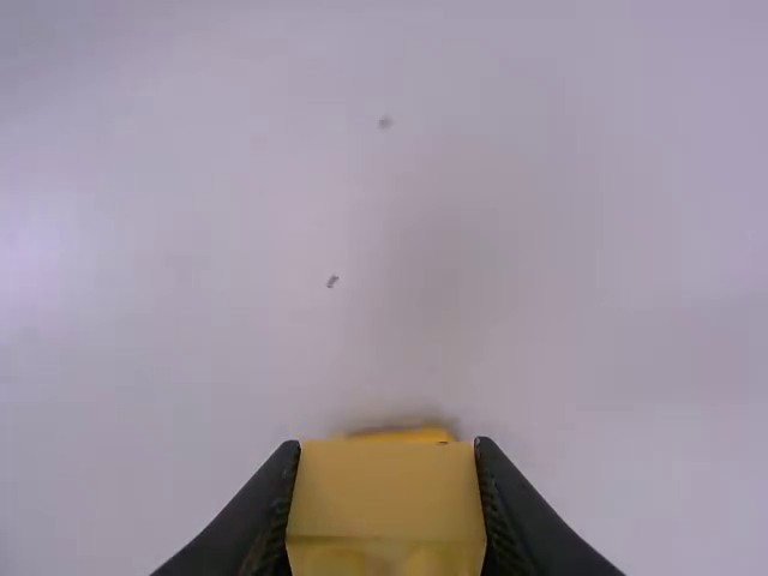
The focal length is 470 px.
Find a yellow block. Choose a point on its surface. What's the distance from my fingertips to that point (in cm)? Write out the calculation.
Where the fingertips would meet: at (388, 466), depth ~ 9.5 cm
Yellow block: at (379, 509), depth ~ 7.9 cm
Forward = object depth - fingertip depth = 7.9 - 9.5 = -1.6 cm
Right of the fingertips ~ -0.2 cm
Down from the fingertips ~ 0.1 cm
Distance = sqrt(forward**2 + right**2 + down**2) = sqrt((-1.6)**2 + (-0.2)**2 + 0.1**2) = 1.6 cm
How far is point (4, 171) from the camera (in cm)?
19.3
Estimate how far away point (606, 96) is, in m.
0.170
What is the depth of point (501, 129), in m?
0.175
